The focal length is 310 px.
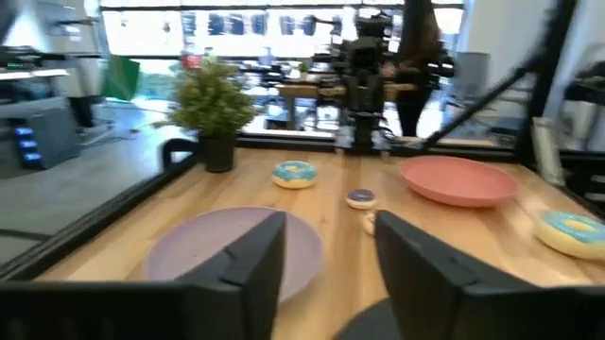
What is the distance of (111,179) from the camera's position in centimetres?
266.9

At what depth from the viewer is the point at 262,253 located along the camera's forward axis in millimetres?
73

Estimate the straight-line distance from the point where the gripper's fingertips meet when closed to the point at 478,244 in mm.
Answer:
378

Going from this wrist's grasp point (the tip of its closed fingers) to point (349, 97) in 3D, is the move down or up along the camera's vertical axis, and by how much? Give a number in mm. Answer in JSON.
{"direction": "up", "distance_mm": 161}

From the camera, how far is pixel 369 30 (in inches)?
22.81

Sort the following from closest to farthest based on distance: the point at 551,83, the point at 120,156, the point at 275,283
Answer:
the point at 275,283 → the point at 551,83 → the point at 120,156

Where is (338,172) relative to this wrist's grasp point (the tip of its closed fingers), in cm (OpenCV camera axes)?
(6.1, -2.1, 53.1)

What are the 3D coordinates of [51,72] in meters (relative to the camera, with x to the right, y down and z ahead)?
(-2.762, -1.106, 3.305)

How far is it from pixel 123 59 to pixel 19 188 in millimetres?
2148

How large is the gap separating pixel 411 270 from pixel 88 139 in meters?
4.401

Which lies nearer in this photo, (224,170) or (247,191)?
(247,191)

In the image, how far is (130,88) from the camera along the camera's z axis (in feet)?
13.283

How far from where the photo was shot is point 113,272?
34.9 cm

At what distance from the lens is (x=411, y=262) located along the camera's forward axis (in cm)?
7.7

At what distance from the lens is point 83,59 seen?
3797 millimetres

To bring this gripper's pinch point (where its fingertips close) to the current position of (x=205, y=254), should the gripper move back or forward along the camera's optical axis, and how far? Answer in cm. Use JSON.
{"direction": "forward", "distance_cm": 26.3}

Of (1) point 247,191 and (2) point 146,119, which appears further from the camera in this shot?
(2) point 146,119

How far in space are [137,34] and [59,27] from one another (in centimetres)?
82.1

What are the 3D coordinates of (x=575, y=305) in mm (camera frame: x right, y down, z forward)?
(32, 16, 36)

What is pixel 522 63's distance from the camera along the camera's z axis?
0.632 m

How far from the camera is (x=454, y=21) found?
3.276m

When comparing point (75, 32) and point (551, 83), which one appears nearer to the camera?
point (551, 83)

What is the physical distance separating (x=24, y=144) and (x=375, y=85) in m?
3.499

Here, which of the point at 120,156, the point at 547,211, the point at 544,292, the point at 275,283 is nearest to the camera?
the point at 544,292

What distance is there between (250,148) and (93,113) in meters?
3.949

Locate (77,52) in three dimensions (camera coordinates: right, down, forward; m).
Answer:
(-2.829, -1.512, 3.780)

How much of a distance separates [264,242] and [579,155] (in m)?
0.848
